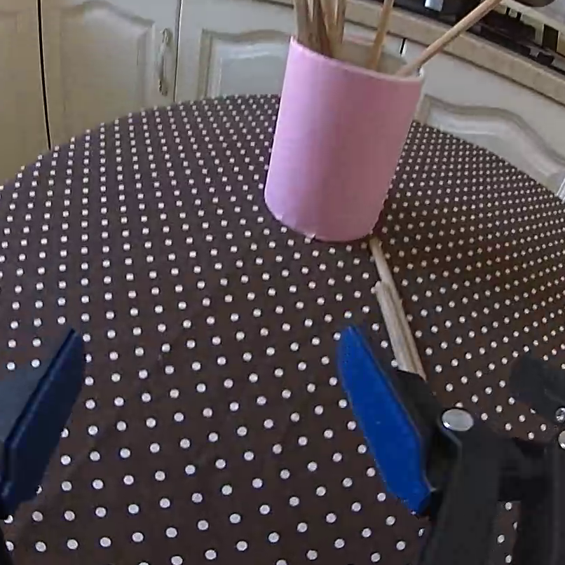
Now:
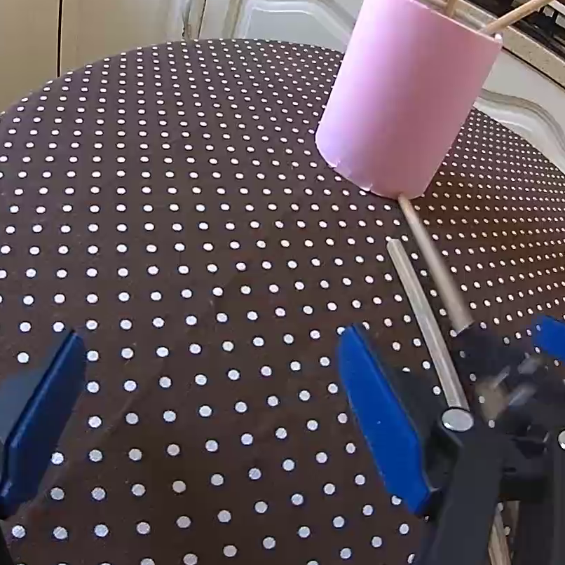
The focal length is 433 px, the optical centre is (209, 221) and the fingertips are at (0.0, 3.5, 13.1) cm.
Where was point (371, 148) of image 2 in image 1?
[310, 200]
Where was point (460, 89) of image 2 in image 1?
[387, 134]
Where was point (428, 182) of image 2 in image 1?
[375, 222]
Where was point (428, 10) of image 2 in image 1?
[342, 67]
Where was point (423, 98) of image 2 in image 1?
[350, 150]
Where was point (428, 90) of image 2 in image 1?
[353, 141]
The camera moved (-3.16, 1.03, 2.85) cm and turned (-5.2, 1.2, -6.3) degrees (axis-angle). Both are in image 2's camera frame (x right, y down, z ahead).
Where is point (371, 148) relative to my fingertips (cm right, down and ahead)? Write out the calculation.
In image 1: (310, 200)
Lens distortion: too large to triangulate
Depth by eye ≈ 22.2 cm
Right of the camera ≈ 8.8 cm
Down from the camera ≈ -3.9 cm
Offset = (right, down, depth) - fingertips = (8.8, -3.9, 22.2) - (0.0, 3.5, 13.1) = (8.8, -7.4, 9.1) cm
Is that point where the fingertips would close? no
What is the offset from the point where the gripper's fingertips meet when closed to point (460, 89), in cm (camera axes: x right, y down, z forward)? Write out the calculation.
In image 1: (387, 134)
Lens distortion: too large to triangulate
Depth by eye ≈ 18.6 cm
Right of the camera ≈ 12.8 cm
Down from the camera ≈ -6.7 cm
Offset = (right, down, depth) - fingertips = (12.8, -6.7, 18.6) - (0.0, 3.5, 13.1) = (12.8, -10.2, 5.5) cm
Is that point where the fingertips would close? no
